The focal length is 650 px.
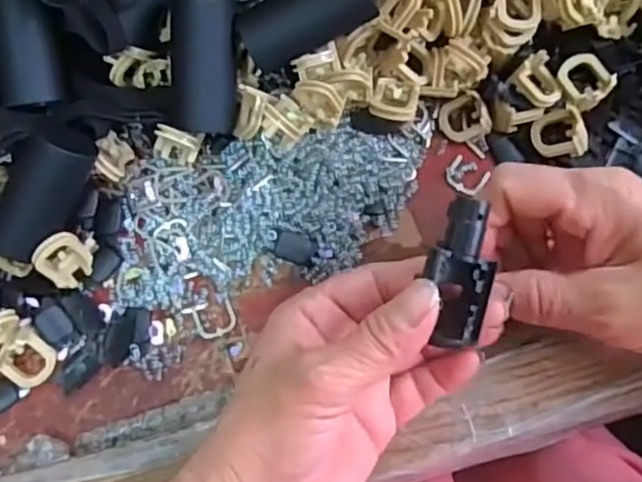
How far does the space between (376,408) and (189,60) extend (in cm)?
17.1

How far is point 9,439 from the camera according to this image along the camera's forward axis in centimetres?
30.2

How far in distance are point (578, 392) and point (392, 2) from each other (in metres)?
0.20

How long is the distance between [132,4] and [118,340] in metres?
0.16

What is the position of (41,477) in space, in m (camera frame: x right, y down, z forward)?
(-0.119, 0.099, 0.284)

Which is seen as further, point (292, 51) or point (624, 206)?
point (292, 51)

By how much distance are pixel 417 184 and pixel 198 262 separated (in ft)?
0.38

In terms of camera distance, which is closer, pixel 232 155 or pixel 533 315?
pixel 533 315

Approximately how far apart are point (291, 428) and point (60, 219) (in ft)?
0.50

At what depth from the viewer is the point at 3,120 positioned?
308 millimetres

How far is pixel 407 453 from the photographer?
28.5 centimetres

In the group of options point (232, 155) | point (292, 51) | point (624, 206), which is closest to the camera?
point (624, 206)

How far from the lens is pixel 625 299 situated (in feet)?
0.76

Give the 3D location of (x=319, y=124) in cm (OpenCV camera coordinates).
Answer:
(-0.1, -5.7, 31.3)

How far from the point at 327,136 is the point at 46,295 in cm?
15.4

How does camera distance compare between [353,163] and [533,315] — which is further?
[353,163]

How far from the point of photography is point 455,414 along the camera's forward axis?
288 millimetres

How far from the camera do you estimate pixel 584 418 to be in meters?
0.29

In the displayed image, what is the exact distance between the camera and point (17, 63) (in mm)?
301

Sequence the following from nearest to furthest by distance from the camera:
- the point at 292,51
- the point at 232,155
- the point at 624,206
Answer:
the point at 624,206, the point at 292,51, the point at 232,155

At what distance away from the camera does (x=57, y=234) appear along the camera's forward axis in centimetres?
30.7

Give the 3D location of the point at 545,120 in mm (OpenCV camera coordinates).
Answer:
(111, -61, 324)

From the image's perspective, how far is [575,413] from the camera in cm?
29.1
